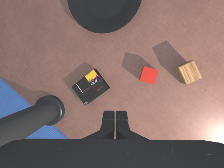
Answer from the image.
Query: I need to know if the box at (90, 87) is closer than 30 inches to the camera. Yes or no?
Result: Yes.
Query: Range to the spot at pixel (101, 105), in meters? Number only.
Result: 0.410
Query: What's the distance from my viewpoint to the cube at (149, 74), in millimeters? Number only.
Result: 345
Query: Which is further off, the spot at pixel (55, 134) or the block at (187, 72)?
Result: spot at pixel (55, 134)
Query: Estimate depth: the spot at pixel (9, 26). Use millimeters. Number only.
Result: 429
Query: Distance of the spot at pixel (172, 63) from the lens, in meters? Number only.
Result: 0.368
